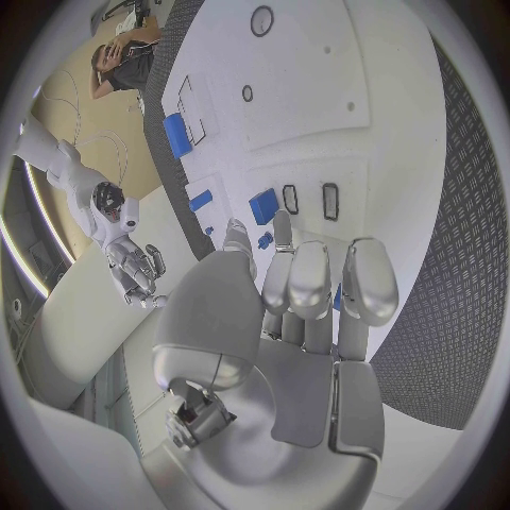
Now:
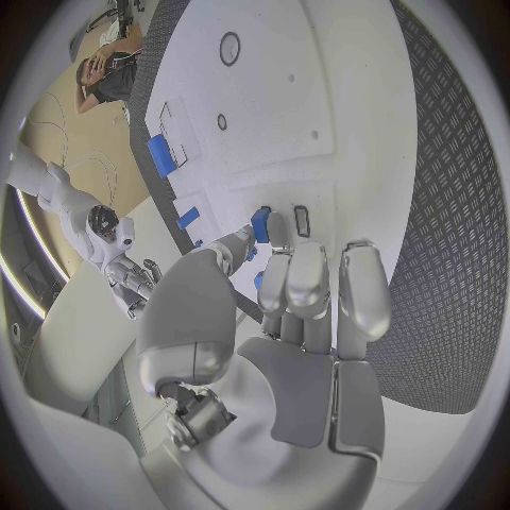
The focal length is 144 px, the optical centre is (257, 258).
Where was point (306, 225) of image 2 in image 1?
[335, 207]
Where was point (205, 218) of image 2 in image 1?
[218, 202]
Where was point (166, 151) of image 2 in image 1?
[182, 130]
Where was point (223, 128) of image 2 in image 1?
[248, 99]
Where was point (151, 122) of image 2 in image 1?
[168, 102]
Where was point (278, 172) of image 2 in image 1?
[307, 148]
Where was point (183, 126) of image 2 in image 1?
[203, 101]
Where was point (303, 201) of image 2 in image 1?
[334, 178]
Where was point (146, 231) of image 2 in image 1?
[154, 220]
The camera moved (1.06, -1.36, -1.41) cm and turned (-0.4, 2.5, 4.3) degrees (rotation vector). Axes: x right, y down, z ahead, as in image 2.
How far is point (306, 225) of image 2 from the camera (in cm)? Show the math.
In image 1: (335, 207)
Lens distortion: too large to triangulate
Depth by eye: about 11.0 cm
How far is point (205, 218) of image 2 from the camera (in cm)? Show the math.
In image 1: (218, 202)
Lens distortion: too large to triangulate
Depth by eye: about 21.6 cm
